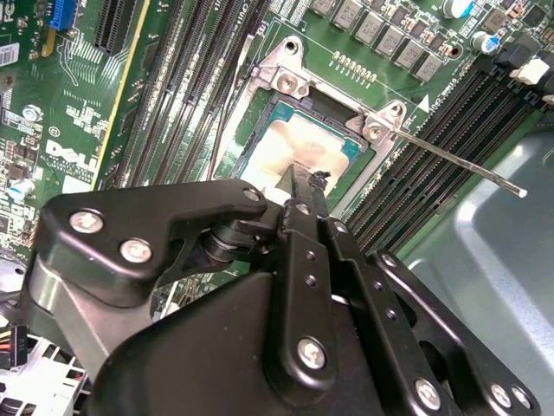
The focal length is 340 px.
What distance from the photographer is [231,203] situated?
10.1cm

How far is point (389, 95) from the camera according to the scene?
6.06 inches

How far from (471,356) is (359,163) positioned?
104mm

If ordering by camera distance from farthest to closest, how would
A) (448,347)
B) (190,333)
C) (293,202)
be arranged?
(293,202)
(448,347)
(190,333)

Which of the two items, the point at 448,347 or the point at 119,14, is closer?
the point at 448,347

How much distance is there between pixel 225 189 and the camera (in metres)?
0.11

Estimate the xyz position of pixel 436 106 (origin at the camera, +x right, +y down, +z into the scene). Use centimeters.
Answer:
(7.4, -4.6, 15.7)

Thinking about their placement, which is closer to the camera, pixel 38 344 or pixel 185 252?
pixel 185 252

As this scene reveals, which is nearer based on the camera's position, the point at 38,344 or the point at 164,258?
the point at 164,258

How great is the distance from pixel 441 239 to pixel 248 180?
4.38 inches

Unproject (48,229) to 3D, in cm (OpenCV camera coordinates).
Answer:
(-4.2, 0.4, 6.3)

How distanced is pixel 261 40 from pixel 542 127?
138 mm

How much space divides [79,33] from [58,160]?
0.07 meters

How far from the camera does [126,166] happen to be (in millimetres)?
170

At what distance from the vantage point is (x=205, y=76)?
149 mm

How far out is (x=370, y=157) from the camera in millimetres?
171

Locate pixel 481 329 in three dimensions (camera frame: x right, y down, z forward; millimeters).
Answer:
(89, 53, 146)

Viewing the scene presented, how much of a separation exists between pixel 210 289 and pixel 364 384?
0.17 metres

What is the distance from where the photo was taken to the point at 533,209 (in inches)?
5.97

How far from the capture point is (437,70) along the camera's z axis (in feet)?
0.48

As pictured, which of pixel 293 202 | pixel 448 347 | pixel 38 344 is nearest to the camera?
pixel 448 347

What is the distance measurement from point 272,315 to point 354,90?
0.12m

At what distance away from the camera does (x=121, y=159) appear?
16.5 cm
